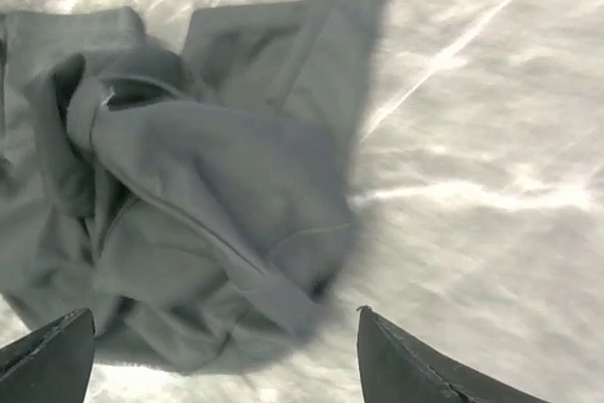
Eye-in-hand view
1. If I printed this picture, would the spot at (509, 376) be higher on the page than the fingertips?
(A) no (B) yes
(A)
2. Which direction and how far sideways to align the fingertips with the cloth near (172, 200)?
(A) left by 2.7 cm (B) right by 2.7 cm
(A)
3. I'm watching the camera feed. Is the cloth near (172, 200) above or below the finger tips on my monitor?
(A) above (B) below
(A)
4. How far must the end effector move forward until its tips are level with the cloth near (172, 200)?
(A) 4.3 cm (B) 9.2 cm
(B)
